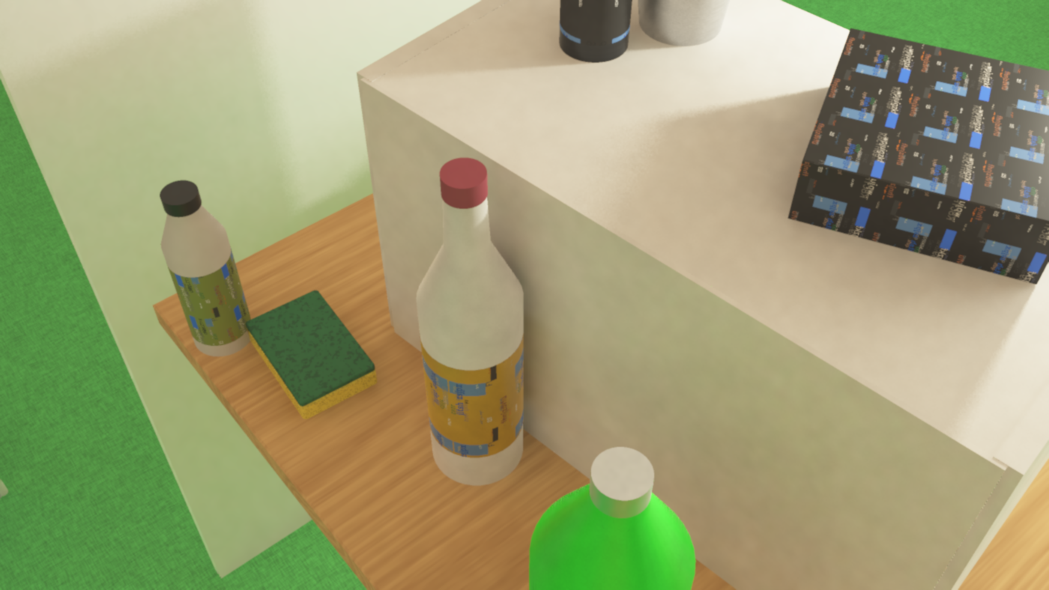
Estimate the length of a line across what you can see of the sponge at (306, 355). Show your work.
Physical size ≈ 7.6 cm
Opposite edges: (275, 377), (346, 328)
Size in pixels = √((346 - 275)² + (377 - 328)²) = 86 px
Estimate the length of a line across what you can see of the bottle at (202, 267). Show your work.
Physical size ≈ 5.2 cm
Opposite edges: (172, 278), (233, 257)
Size in pixels = √((233 - 172)² + (278 - 257)²) = 65 px
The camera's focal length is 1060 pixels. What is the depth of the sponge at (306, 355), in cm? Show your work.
Depth = focal length × physical size / size in pixels = 1060 × 7.6 / 86 = 93.7 cm
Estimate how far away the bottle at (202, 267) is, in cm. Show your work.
Depth = focal length × physical size / size in pixels = 1060 × 5.2 / 65 = 84.8 cm
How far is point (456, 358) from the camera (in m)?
0.742
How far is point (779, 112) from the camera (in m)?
0.741
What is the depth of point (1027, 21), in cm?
278.5
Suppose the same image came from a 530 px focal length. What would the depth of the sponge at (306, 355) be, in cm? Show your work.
Depth = focal length × physical size / size in pixels = 530 × 7.6 / 86 = 46.8 cm
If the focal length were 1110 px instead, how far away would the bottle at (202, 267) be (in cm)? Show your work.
Depth = focal length × physical size / size in pixels = 1110 × 5.2 / 65 = 88.8 cm
